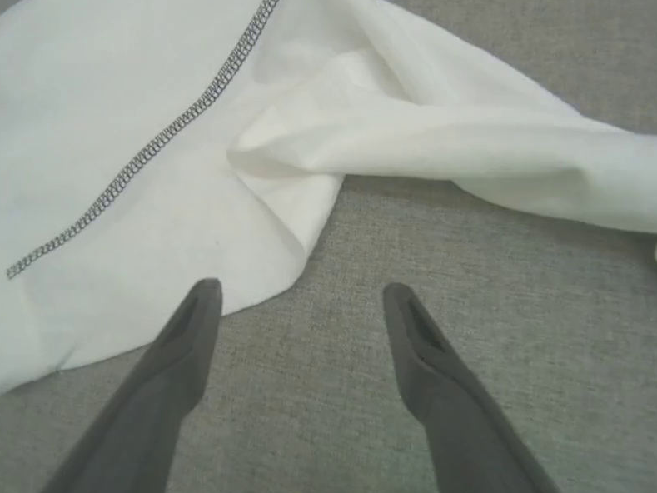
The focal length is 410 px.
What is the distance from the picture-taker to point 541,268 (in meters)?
0.14

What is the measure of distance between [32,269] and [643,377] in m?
0.23

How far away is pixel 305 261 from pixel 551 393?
0.292 ft

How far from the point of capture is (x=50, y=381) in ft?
0.49

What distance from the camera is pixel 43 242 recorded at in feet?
0.58

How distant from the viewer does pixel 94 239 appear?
6.79 inches

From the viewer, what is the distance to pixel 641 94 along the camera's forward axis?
0.17m

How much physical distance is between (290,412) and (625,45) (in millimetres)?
199

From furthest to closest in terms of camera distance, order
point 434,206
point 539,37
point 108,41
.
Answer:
point 108,41
point 539,37
point 434,206

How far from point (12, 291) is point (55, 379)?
50mm

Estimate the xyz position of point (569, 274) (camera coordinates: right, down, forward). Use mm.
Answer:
(79, 9, 141)

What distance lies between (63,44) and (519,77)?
0.23 m

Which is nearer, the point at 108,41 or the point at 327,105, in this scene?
the point at 327,105

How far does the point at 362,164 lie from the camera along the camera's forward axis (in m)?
0.16

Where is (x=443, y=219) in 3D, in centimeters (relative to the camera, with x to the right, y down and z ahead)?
(4.2, -1.0, 15.6)

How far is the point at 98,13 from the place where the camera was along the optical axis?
213 millimetres

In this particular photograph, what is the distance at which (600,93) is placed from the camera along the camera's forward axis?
0.557 ft

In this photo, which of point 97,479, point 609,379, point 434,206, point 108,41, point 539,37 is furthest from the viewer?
point 108,41

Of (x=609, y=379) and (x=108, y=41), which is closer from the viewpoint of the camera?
(x=609, y=379)

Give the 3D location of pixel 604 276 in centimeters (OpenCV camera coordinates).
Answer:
(8.9, 1.0, 13.9)

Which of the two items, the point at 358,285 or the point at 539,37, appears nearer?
the point at 358,285

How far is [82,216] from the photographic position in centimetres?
17.9

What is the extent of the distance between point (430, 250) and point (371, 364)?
0.05 m
